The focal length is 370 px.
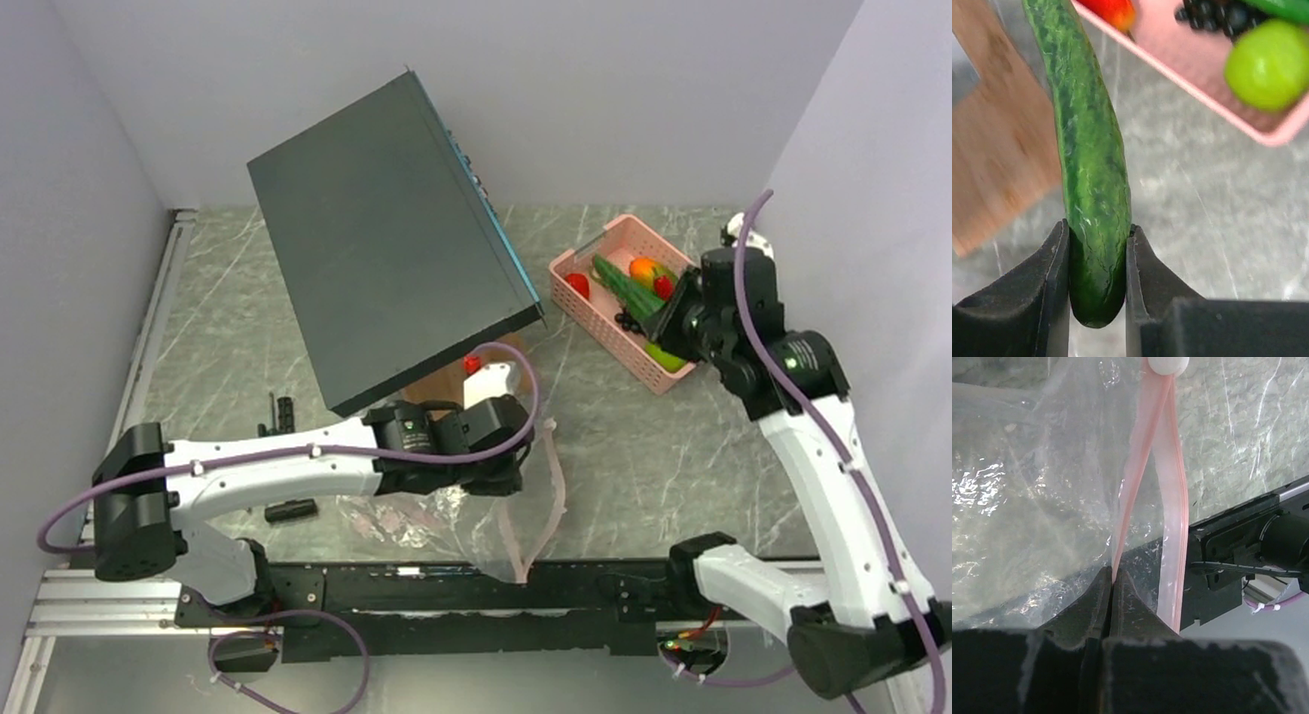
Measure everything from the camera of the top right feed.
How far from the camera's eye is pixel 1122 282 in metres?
0.085

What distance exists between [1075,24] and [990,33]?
360 millimetres

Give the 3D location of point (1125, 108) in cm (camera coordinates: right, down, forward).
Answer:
(-0.6, -8.1, 43.0)

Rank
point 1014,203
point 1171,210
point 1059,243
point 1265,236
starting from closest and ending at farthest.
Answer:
point 1059,243 → point 1265,236 → point 1171,210 → point 1014,203

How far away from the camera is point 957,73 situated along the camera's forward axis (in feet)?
1.582

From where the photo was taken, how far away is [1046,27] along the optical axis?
165 mm

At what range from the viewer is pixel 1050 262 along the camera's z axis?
9.8cm

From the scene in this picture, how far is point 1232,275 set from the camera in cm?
39.4

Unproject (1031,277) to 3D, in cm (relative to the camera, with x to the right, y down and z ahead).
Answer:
(-2.4, 2.3, 8.7)

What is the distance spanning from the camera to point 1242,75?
327 millimetres

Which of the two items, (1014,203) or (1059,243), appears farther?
(1014,203)

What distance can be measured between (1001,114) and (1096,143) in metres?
0.372

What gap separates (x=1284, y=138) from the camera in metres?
0.302

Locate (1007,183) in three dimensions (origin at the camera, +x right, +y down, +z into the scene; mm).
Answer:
(-155, 5, 462)

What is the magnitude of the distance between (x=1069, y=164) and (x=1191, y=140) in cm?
29.3

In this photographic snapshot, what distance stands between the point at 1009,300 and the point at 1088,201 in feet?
0.174

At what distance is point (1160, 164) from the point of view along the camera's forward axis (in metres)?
0.417

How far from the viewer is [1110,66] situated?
1.430 ft

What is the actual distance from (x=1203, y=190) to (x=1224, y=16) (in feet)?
0.569

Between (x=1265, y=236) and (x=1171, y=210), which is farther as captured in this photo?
(x=1171, y=210)

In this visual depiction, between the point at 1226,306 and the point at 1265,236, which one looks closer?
the point at 1226,306

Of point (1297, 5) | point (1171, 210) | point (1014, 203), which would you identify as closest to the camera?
point (1297, 5)

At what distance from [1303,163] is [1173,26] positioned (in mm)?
200
